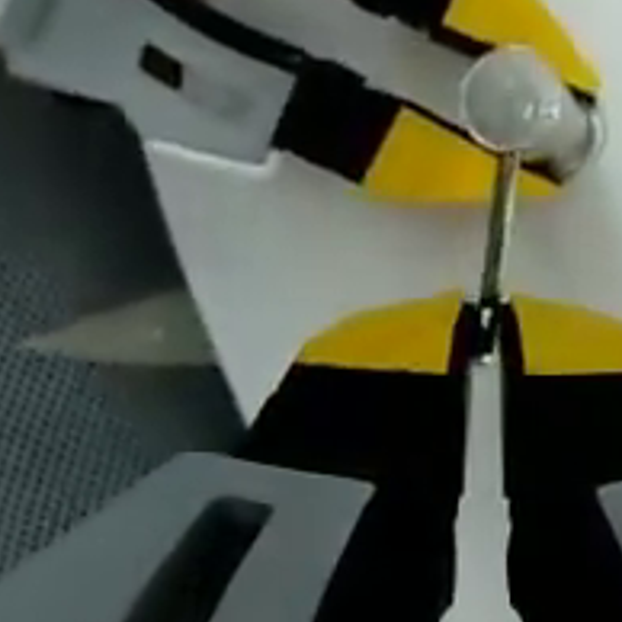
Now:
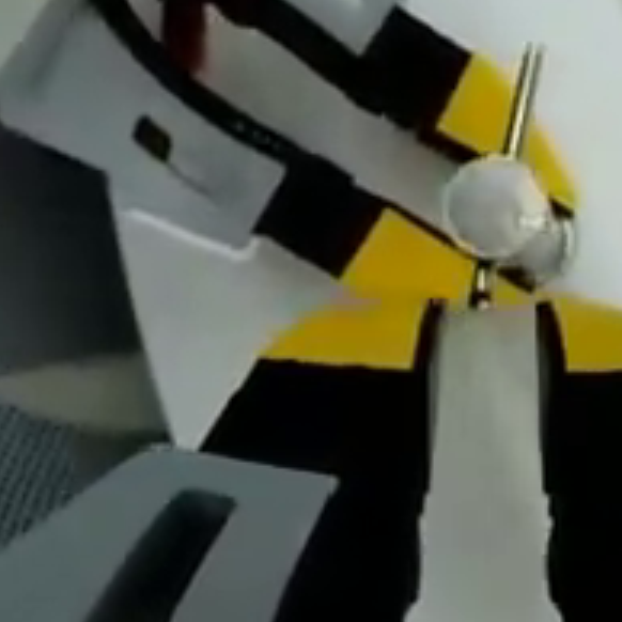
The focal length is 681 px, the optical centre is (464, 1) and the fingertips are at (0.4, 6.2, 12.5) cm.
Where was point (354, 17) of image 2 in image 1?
out of view
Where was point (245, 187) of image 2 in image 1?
[258, 102]
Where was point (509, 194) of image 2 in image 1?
[524, 84]
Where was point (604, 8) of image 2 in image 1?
out of view
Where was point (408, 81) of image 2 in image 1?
out of view
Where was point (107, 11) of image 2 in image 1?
out of view
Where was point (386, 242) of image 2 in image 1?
[404, 142]
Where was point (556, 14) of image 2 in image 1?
out of view
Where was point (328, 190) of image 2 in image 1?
[341, 95]
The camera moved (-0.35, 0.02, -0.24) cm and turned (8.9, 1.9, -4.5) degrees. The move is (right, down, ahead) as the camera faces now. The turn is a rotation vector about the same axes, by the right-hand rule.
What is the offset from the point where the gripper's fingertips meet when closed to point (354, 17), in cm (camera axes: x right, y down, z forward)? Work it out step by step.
In image 1: out of view, so can't triangulate
Estimated depth: about 14.8 cm
Right of the camera = (x - centre x) * depth / focal length = (354 - 464) * 14.8 / 681 = -2.4 cm
Down from the camera = (y - centre y) * depth / focal length = (17 - 1) * 14.8 / 681 = 0.3 cm
Offset = (right, down, depth) - fingertips = (-2.4, 0.3, 14.8) - (0.4, 6.2, 12.5) = (-2.8, -5.9, 2.3) cm
Would the fingertips close on that exact spot? no
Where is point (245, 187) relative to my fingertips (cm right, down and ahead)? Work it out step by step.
In image 1: (258, 102)
Lens distortion: too large to triangulate
Estimated depth: about 13.3 cm
Right of the camera: about -4.6 cm
Down from the camera: about 3.9 cm
Offset = (right, down, depth) - fingertips = (-4.6, 3.9, 13.3) - (0.4, 6.2, 12.5) = (-5.0, -2.3, 0.8) cm
Would the fingertips close on that exact spot? no
